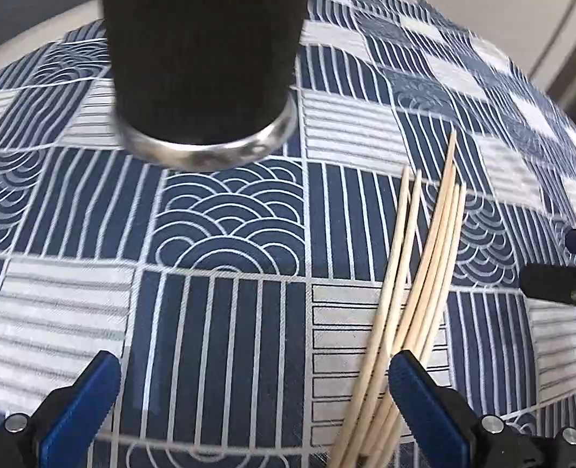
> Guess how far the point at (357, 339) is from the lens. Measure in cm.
About 14.0 cm.
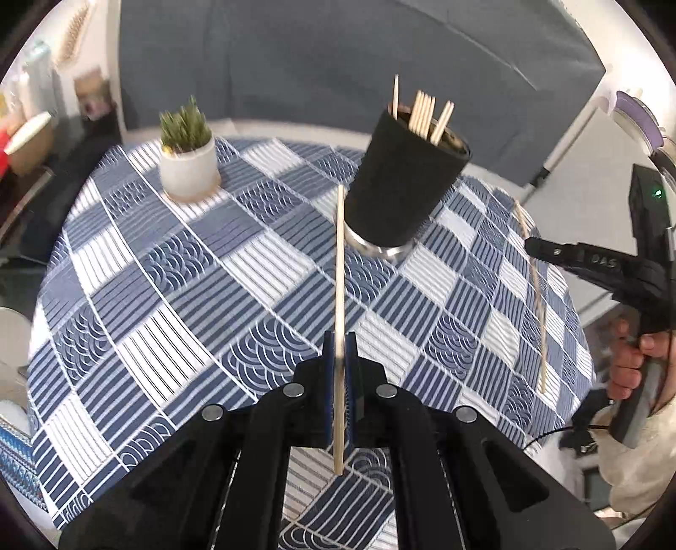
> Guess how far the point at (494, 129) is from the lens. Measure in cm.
About 50.9 cm.
